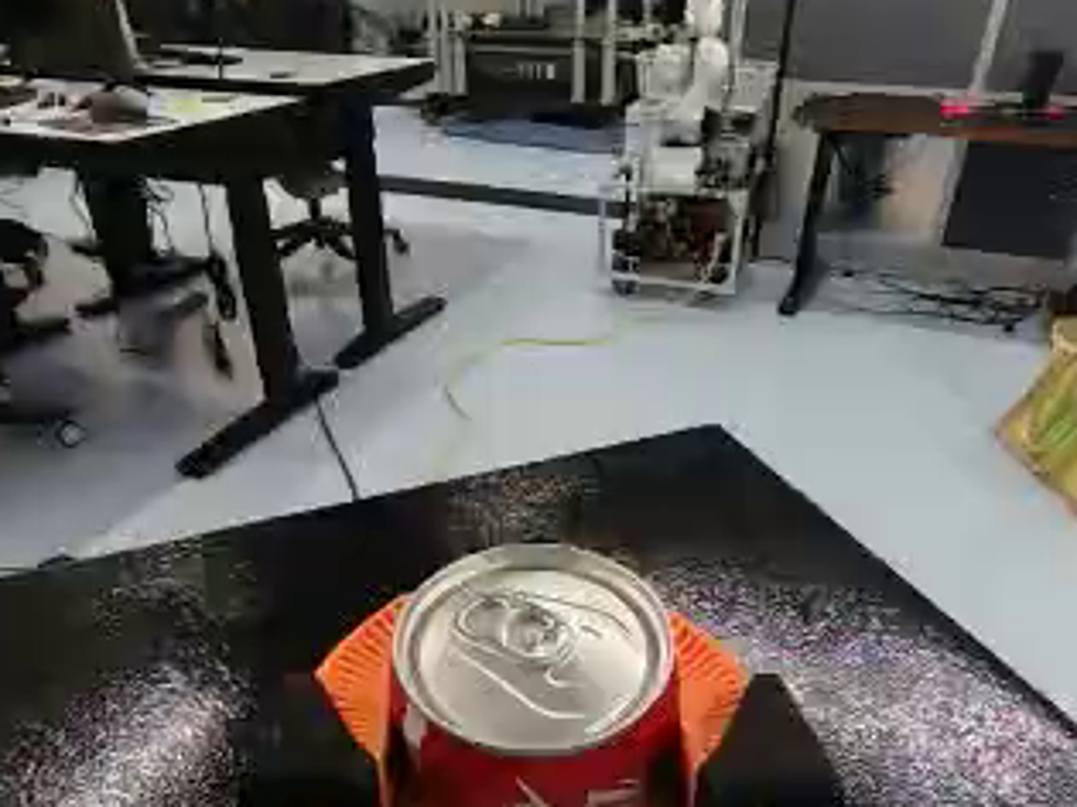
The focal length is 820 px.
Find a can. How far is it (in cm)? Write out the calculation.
Position in the image: (538, 665)
Edge pixels: (411, 777), (654, 777)
Span in pixels = 654 - 411 = 243 px
Real span ≈ 4.6 cm
Depth = focal length · real span / span in pixels = 820 · 4.6 / 243 = 15.5 cm
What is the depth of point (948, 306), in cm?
295.1
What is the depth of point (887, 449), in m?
2.130
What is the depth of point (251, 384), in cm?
238.7
